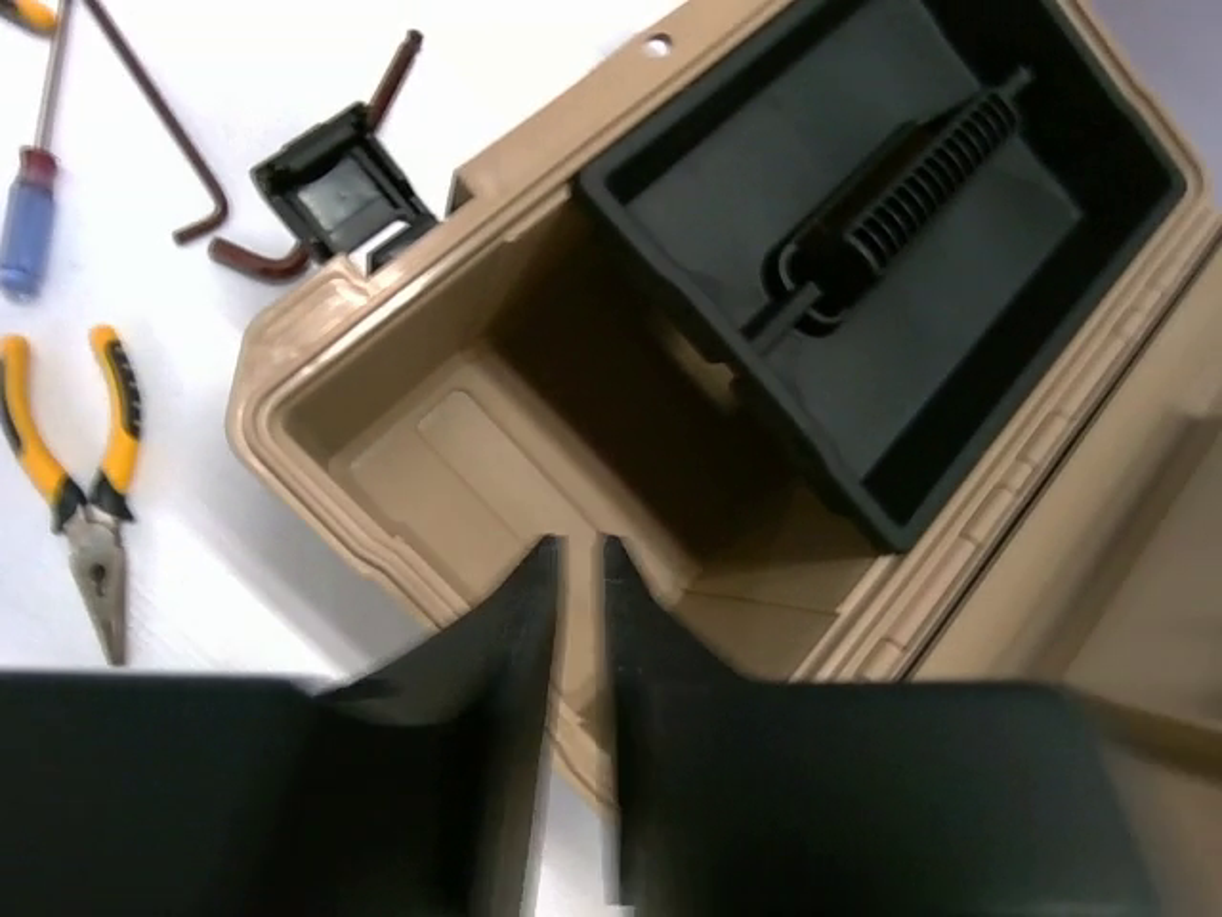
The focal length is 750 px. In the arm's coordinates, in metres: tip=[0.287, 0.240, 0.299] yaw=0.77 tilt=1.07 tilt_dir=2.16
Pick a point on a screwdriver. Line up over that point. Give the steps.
Screwdriver: at (31, 195)
Going straight down, the gripper lands at: (446, 573)
Gap right in the picture ≈ -0.211 m
Gap up in the picture ≈ 0.183 m
Picture right, in the arm's axes = (cos(yaw), sin(yaw)) = (cos(0.77), sin(0.77)) = (0.718, 0.696)
Picture up, in the arm's axes = (-sin(yaw), cos(yaw)) = (-0.696, 0.718)
Move = gap right × picture right + gap up × picture up = -0.211 × (0.718, 0.696) + 0.183 × (-0.696, 0.718) = (-0.279, -0.015) m
Goal = tip + move = (0.287, 0.240) + (-0.279, -0.015) = (0.008, 0.225) m
Length of the move = √((-0.279)² + (-0.015)²) = 0.279 m
Lined up to begin with (within 0.02 m)? 0.279 ≥ 0.02, so no
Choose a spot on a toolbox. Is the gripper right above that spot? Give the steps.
Toolbox: at (472, 400)
Going straight down, the gripper lands at: (446, 573)
Gap right in the picture ≈ 0.011 m
Gap up in the picture ≈ 0.099 m
Picture right, in the arm's axes = (cos(yaw), sin(yaw)) = (cos(0.77), sin(0.77)) = (0.718, 0.696)
Picture up, in the arm's axes = (-sin(yaw), cos(yaw)) = (-0.696, 0.718)
Move = gap right × picture right + gap up × picture up = 0.011 × (0.718, 0.696) + 0.099 × (-0.696, 0.718) = (-0.061, 0.079) m
Goal = tip + move = (0.287, 0.240) + (-0.061, 0.079) = (0.226, 0.319) m
Length of the move = √((-0.061)² + 0.079²) = 0.100 m
Lined up (within 0.02 m)? 0.100 ≥ 0.02, so no
